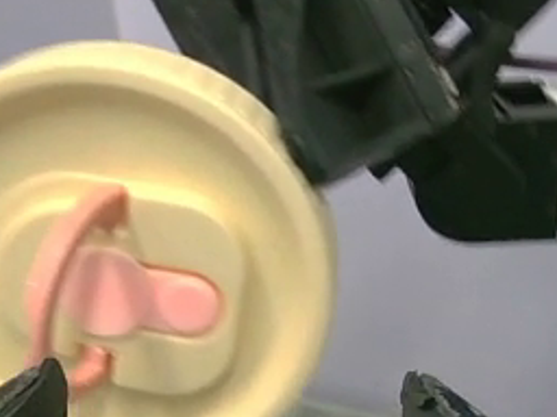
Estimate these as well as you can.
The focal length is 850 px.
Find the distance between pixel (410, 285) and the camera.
about 91.6 cm
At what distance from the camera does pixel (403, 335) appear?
about 94.1 cm
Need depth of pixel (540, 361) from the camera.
about 88.2 cm
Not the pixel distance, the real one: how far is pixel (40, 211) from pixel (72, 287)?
about 2.0 cm
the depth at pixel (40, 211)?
about 20.6 cm
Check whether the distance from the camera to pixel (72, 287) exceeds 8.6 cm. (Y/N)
Y
